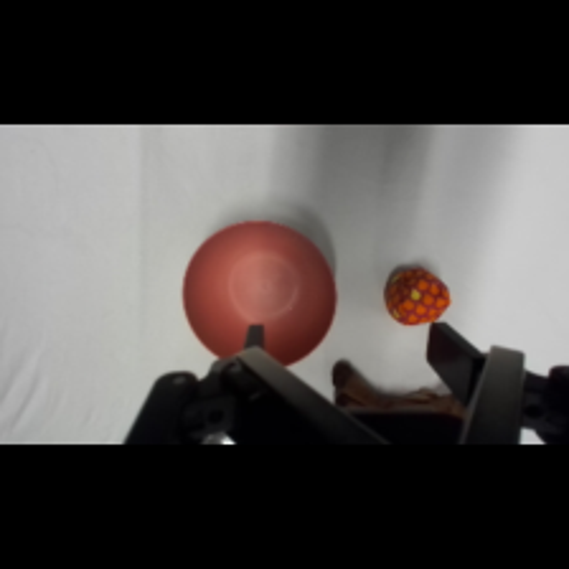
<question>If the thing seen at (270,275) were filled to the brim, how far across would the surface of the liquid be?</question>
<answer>approx. 16 cm</answer>
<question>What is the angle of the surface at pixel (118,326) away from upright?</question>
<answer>approx. 90 deg</answer>
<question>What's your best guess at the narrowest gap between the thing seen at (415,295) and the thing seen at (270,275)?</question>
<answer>approx. 6 cm</answer>
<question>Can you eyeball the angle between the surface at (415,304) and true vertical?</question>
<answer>approx. 79 deg</answer>
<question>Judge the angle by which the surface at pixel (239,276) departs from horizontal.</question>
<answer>approx. 5 deg</answer>
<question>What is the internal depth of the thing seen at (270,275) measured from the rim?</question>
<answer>approx. 5 cm</answer>
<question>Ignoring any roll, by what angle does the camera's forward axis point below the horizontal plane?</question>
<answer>approx. 77 deg</answer>
